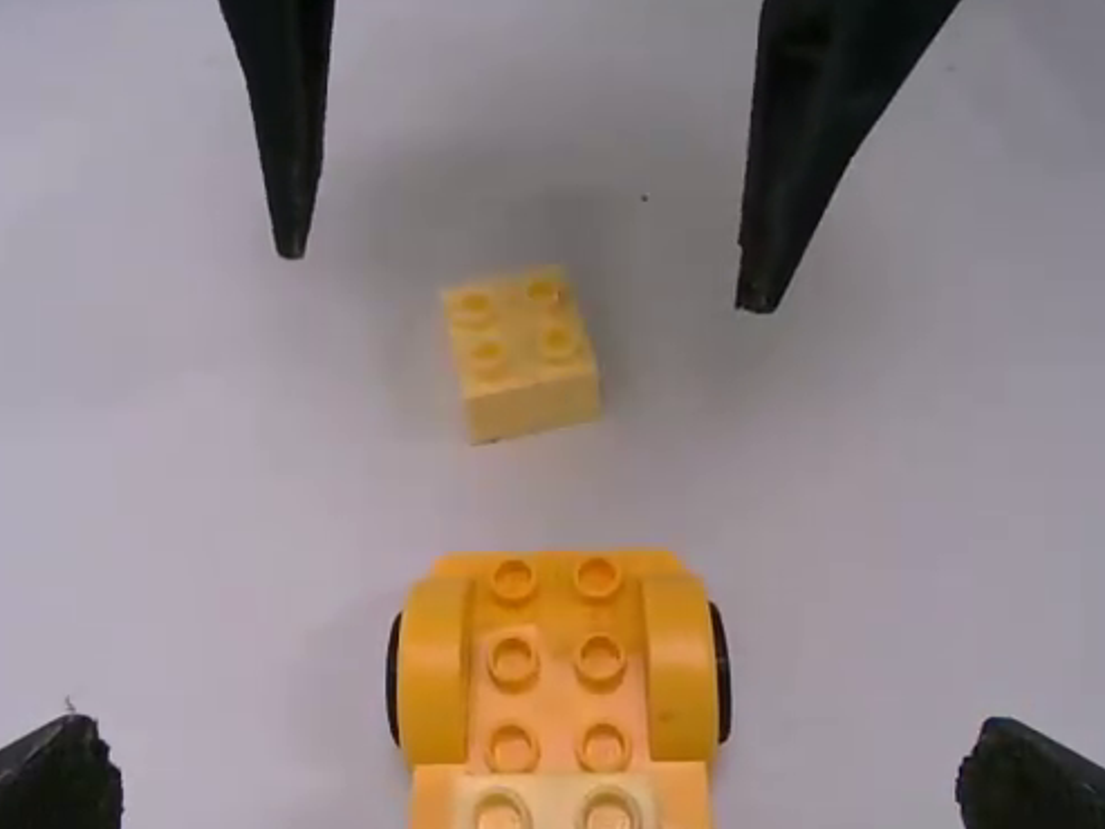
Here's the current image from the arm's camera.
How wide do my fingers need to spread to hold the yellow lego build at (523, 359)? 32 millimetres
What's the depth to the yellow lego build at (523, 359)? 205 millimetres
